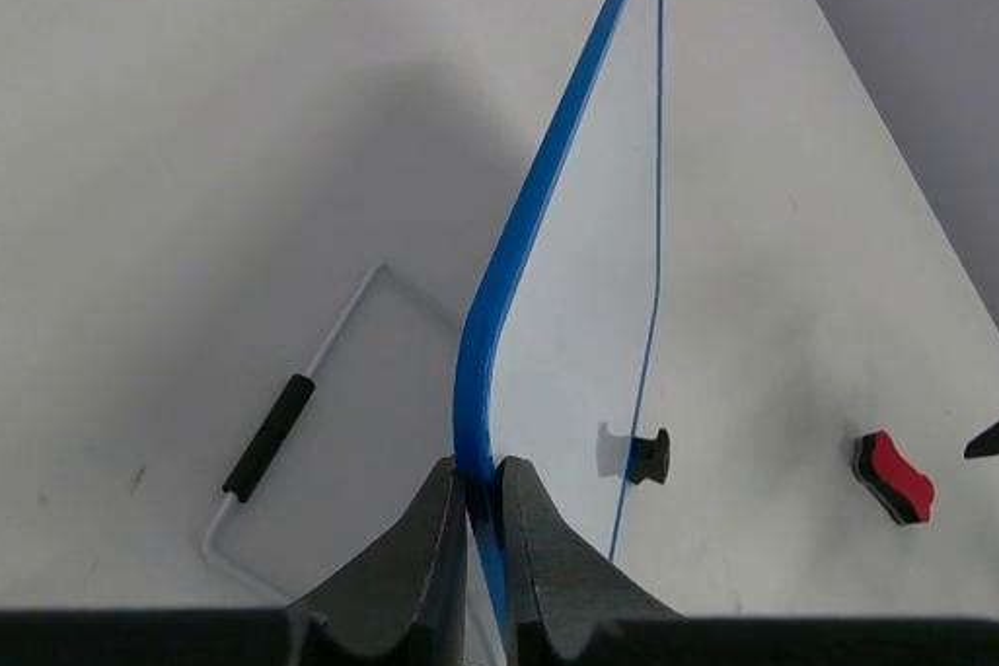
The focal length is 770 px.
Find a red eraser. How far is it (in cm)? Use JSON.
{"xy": [898, 483], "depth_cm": 53.5}
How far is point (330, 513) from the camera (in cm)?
29.5
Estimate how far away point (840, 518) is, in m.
0.499
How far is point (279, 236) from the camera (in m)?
0.320
